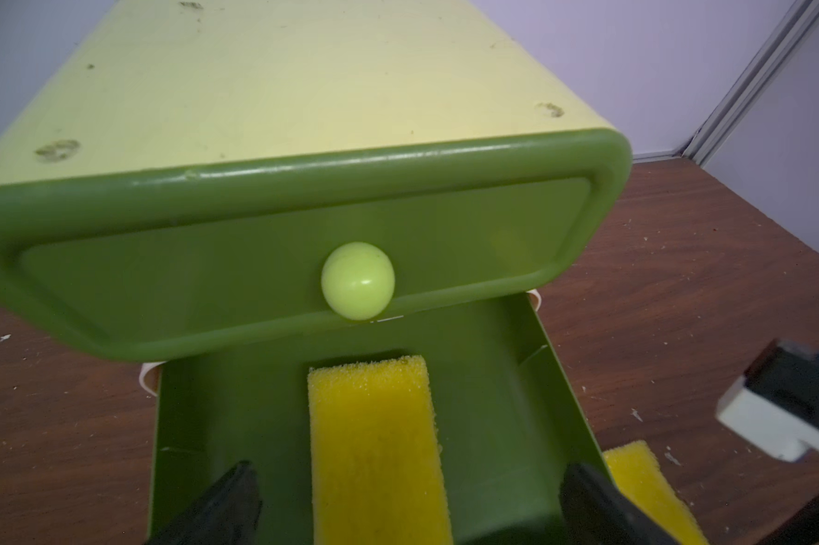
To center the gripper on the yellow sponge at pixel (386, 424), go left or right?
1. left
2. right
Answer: 1. left
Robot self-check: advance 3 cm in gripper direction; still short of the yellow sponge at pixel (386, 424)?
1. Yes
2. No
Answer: 1. Yes
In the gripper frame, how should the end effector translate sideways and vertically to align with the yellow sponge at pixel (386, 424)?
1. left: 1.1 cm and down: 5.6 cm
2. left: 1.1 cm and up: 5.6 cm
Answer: 1. left: 1.1 cm and down: 5.6 cm
